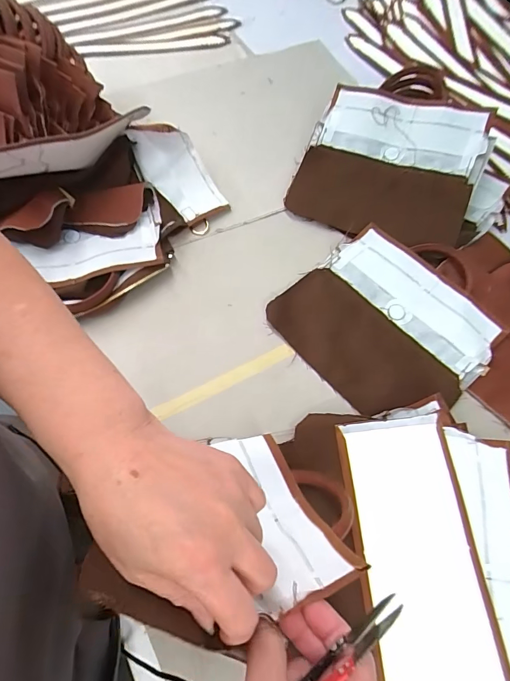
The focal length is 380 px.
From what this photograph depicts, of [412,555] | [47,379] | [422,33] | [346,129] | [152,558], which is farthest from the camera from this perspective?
[422,33]

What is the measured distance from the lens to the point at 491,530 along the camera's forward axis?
0.36 metres

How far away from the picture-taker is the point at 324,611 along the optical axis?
0.757 feet

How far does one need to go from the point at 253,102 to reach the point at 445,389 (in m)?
0.60

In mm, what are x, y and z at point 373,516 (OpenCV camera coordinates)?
(125, 185, 397)

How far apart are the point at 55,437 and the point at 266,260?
15.36 inches

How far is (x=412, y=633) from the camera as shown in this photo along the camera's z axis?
34.9cm

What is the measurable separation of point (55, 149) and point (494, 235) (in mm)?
609

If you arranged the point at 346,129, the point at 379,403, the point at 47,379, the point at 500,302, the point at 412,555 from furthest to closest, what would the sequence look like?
the point at 346,129, the point at 500,302, the point at 379,403, the point at 412,555, the point at 47,379

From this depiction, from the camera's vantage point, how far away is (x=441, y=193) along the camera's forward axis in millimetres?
545

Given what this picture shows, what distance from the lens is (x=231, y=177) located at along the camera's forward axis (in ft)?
2.15

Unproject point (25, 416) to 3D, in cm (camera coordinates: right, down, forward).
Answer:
(-12.5, 4.1, 20.6)

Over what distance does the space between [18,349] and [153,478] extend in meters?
0.10

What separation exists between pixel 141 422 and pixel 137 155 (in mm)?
474

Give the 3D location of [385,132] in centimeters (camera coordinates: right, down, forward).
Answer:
(19.8, -31.6, 57.2)

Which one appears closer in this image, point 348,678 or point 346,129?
point 348,678

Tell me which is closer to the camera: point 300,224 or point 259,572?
point 259,572

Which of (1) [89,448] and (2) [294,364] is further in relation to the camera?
(2) [294,364]

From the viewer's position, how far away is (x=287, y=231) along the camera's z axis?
57.2cm

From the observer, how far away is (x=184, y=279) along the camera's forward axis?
51.6 cm

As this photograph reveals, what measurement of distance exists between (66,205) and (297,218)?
1.072 feet

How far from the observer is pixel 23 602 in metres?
0.18

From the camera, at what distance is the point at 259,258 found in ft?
1.76
